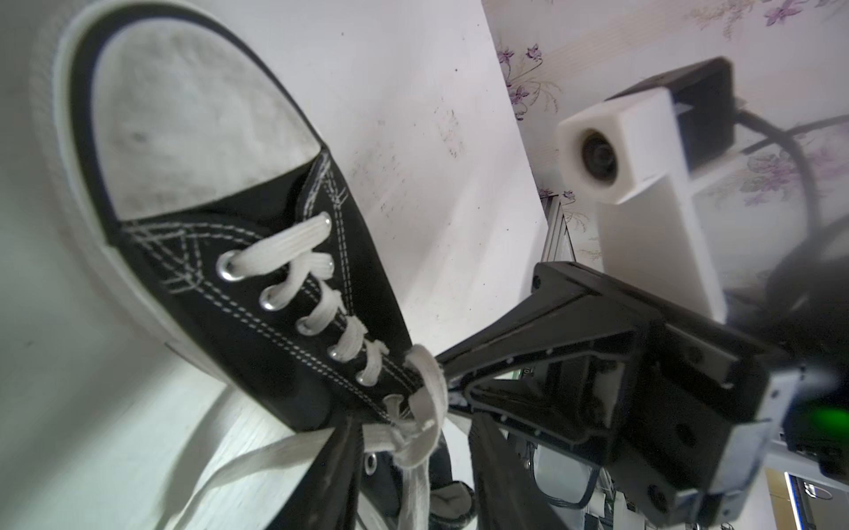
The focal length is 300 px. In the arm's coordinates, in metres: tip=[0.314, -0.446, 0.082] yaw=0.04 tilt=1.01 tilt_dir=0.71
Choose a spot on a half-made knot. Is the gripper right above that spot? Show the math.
Half-made knot: pixel (425, 413)
Going straight down, the gripper lands at: (336, 398)
Offset right in the image ≈ 0.024 m
Offset up in the image ≈ -0.007 m
Image right, in the arm's axes = (cos(yaw), sin(yaw)) = (cos(0.04), sin(0.04)) = (0.999, 0.040)
Image up, in the arm's axes = (-sin(yaw), cos(yaw)) = (-0.040, 0.999)
Move = offset right × image right + offset up × image up = 0.024 × (0.999, 0.040) + (-0.007) × (-0.040, 0.999) = (0.024, -0.006) m
Target = tip + move = (0.314, -0.446) + (0.024, -0.006) = (0.338, -0.452) m
Length of the move = √(0.024² + (-0.006)²) = 0.025 m
Lined up (within 0.02 m)? 0.025 ≥ 0.02, so no
